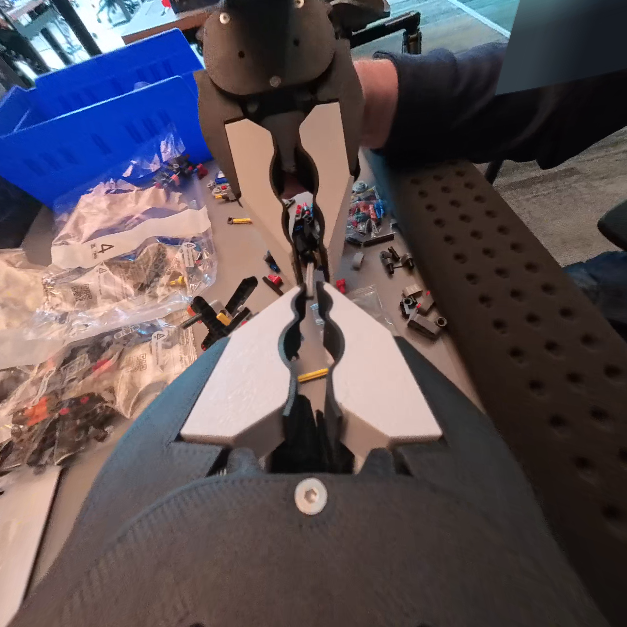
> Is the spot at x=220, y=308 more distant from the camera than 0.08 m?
yes
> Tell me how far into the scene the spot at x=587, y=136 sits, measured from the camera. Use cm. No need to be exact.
about 26 cm
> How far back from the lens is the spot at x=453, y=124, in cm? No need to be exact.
about 25 cm
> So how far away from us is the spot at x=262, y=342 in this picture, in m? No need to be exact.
about 0.09 m
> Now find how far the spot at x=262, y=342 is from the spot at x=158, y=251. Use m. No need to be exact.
about 0.27 m
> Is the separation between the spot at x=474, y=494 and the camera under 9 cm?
yes
